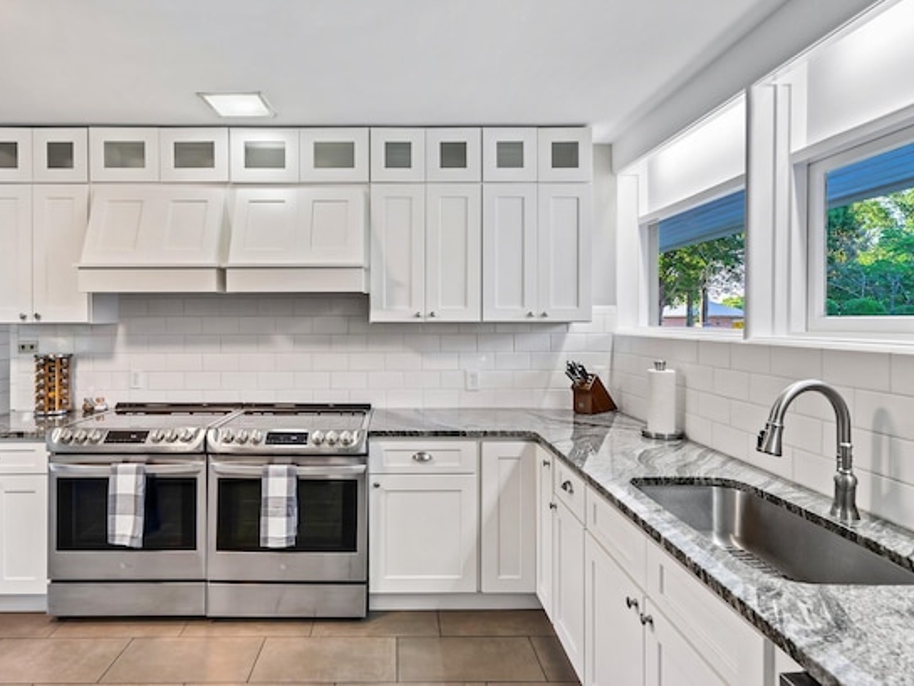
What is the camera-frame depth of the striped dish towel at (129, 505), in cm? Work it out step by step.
Edges: (129, 462), (124, 547)
Real span across the view ≈ 39.3 cm
Span in pixels = √((129 - 124)² + (547 - 462)²) = 85 px
Focal length ≈ 610 px
Distance from the camera = focal length × real span / span in pixels = 610 × 39.3 / 85 = 282.0 cm
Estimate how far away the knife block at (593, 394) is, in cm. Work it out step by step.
Edges: (572, 404), (616, 404)
Real span across the view ≈ 24.1 cm
Span in pixels = 616 - 572 = 44 px
Distance from the camera = focal length × real span / span in pixels = 610 × 24.1 / 44 = 334.1 cm
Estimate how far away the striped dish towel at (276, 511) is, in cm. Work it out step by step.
Edges: (278, 464), (278, 548)
Real span across the view ≈ 38.9 cm
Span in pixels = 548 - 464 = 84 px
Distance from the camera = focal length × real span / span in pixels = 610 × 38.9 / 84 = 282.5 cm
